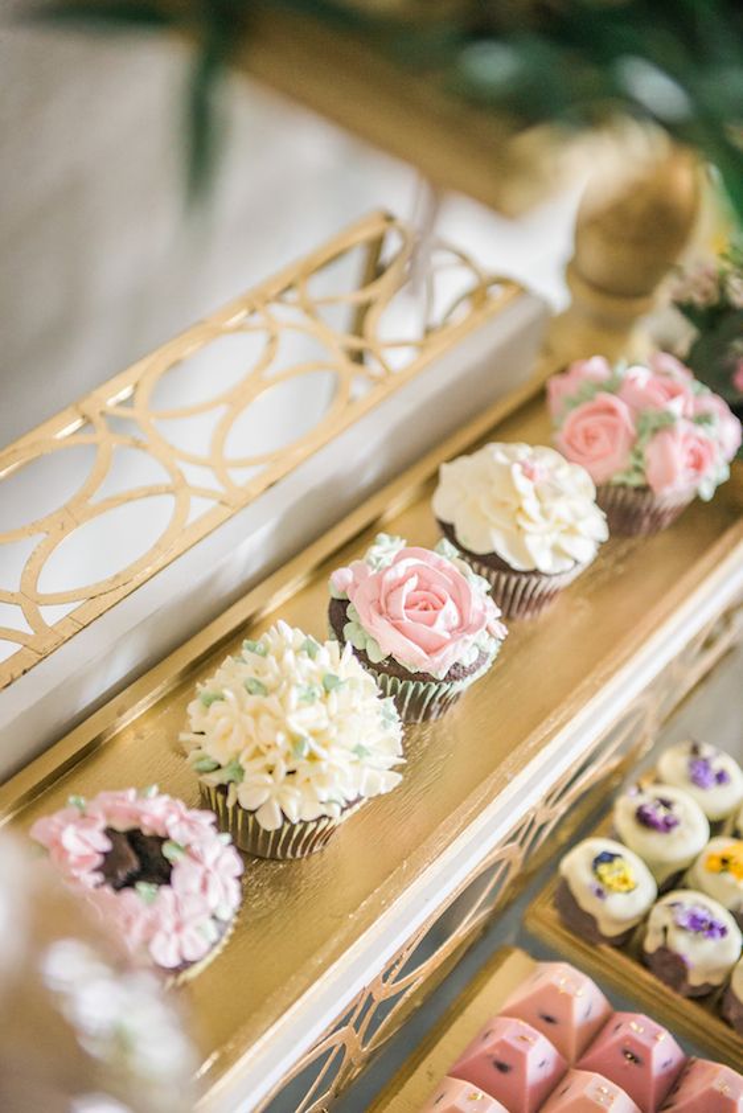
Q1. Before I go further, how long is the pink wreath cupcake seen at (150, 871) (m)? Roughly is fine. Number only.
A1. 0.07

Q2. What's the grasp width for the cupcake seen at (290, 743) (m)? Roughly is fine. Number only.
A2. 0.07

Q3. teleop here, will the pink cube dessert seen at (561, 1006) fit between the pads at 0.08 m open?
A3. Yes.

